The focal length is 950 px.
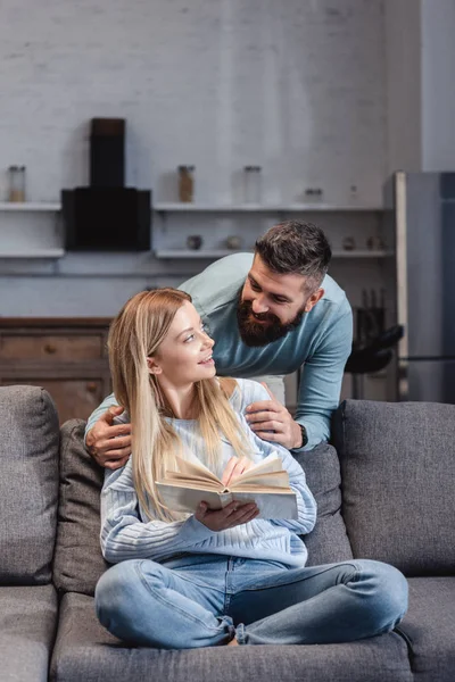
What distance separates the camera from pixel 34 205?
641cm

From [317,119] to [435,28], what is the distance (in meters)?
1.06

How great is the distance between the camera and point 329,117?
6812mm

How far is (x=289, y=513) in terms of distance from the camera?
1926 millimetres

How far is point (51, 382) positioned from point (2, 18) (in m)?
2.73

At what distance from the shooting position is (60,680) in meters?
1.83

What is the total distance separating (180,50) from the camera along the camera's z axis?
6.72 metres

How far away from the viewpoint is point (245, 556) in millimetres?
2137

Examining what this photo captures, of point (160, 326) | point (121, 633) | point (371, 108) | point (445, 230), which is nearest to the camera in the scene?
point (121, 633)

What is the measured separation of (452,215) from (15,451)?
157 inches

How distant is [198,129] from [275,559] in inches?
197

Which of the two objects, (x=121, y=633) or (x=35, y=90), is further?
(x=35, y=90)

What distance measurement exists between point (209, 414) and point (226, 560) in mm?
352

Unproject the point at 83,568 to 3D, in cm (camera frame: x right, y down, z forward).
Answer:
(-35, 56, 233)

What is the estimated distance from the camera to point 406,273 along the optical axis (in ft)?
19.1

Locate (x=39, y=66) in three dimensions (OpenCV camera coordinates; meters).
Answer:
(-1.32, -1.93, 6.64)

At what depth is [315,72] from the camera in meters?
6.80

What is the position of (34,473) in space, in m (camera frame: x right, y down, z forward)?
(-0.49, 0.34, 2.40)

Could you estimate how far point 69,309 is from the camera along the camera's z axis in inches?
263

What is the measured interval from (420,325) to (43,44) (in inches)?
129

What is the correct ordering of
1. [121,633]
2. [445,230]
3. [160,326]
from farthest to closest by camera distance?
[445,230] → [160,326] → [121,633]

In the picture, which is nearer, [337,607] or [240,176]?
[337,607]

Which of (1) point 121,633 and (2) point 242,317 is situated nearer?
(1) point 121,633
